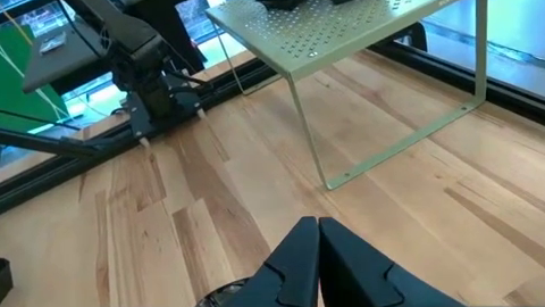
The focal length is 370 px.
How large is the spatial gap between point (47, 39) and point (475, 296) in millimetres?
1415

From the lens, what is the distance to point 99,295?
1.322 feet

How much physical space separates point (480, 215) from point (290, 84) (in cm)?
21.1

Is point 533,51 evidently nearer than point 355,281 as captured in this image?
No

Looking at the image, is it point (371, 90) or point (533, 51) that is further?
point (533, 51)

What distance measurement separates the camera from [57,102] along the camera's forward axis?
9.154ft

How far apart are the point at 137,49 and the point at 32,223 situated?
30.6 centimetres

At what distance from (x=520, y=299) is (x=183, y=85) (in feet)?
1.936

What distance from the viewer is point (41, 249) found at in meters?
0.501

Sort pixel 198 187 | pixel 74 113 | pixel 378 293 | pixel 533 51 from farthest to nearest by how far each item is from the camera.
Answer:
pixel 74 113 > pixel 533 51 > pixel 198 187 > pixel 378 293

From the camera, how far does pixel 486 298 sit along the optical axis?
270mm

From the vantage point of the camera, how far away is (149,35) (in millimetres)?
588

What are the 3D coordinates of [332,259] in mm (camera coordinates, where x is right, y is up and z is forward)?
(13, -24, 81)

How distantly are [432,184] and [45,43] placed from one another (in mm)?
1265

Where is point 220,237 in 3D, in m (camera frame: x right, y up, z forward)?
(-0.057, -0.094, 0.413)

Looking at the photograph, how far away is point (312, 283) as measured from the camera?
0.066m

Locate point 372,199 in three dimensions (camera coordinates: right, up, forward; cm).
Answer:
(10.6, -4.9, 38.4)

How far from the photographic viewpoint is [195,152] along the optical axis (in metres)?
0.566

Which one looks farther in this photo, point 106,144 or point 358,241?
point 106,144

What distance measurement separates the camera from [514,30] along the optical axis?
2.167 metres

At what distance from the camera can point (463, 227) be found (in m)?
0.323

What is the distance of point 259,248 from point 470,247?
19.9cm

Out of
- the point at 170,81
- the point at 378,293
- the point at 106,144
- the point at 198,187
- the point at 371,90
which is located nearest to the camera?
the point at 378,293
